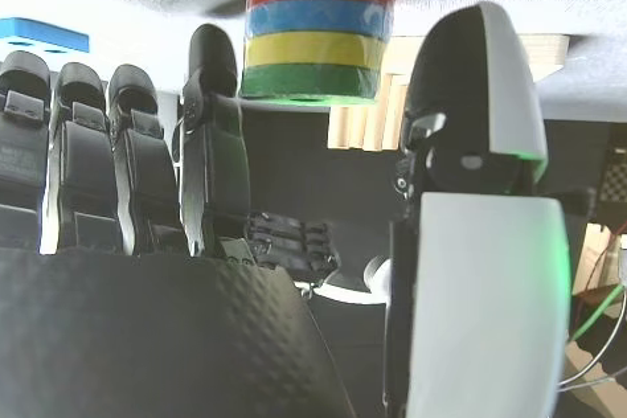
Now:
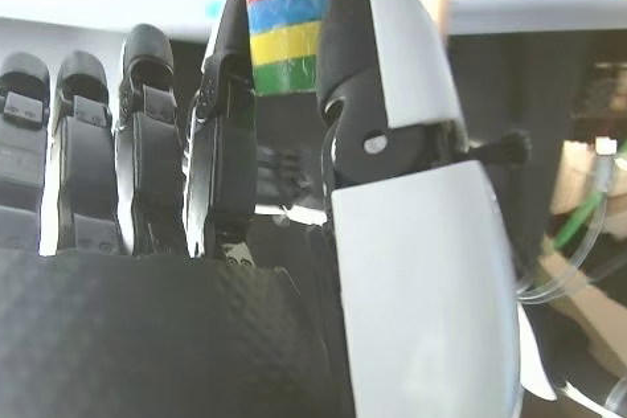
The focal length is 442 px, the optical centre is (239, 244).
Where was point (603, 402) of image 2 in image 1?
out of view
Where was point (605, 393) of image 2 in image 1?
out of view
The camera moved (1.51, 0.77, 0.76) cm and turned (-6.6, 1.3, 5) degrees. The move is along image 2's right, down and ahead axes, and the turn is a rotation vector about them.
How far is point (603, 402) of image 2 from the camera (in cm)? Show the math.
In image 1: out of view, so can't triangulate
Estimated depth ≈ 48.9 cm
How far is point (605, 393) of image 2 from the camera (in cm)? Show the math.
In image 1: out of view, so can't triangulate
Estimated depth ≈ 49.3 cm
